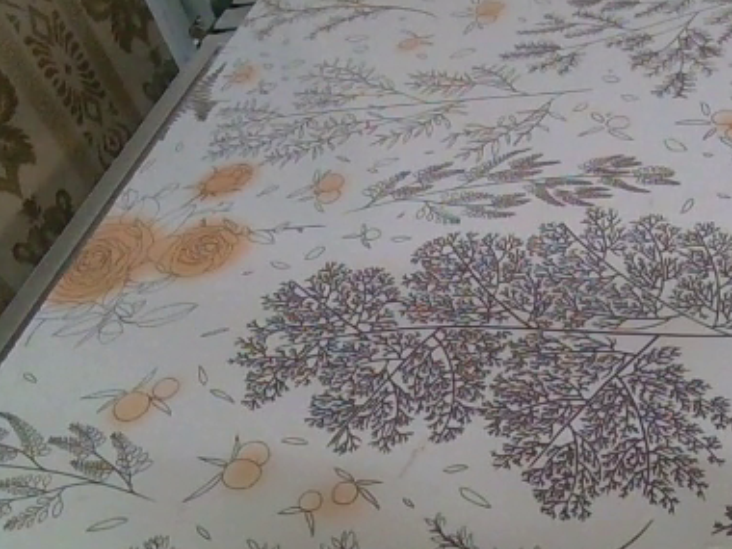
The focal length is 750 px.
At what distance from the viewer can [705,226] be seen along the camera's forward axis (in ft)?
0.724

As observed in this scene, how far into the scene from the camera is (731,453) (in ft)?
0.549

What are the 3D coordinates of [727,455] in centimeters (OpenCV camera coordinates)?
(8.5, 4.3, 16.7)

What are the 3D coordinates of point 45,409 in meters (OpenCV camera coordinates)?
(-0.098, 0.042, 0.239)

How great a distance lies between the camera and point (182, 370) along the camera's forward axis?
235mm

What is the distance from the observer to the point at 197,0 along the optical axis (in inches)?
18.73

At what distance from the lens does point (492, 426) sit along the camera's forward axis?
191 millimetres

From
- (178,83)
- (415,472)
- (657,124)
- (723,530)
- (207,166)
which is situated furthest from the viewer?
(178,83)

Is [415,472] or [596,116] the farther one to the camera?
[596,116]

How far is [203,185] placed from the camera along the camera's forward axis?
1.004 ft

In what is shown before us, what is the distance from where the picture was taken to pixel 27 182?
38.2cm

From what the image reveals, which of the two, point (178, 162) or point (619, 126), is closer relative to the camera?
point (619, 126)

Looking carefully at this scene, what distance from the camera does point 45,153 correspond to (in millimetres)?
393

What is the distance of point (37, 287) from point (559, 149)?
0.704 feet

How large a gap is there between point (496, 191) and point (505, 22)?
0.120 meters

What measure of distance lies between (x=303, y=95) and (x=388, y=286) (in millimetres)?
132

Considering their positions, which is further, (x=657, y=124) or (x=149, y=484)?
(x=657, y=124)

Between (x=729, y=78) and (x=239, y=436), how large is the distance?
8.47 inches

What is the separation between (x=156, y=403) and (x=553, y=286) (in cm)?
12.3

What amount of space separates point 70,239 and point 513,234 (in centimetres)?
19.6

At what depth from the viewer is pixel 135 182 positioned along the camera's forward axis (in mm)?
320

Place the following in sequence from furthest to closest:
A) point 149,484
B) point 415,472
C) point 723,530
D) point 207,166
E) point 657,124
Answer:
1. point 207,166
2. point 657,124
3. point 149,484
4. point 415,472
5. point 723,530

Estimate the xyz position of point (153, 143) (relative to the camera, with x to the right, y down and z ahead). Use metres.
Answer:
(-0.099, -0.061, 0.370)
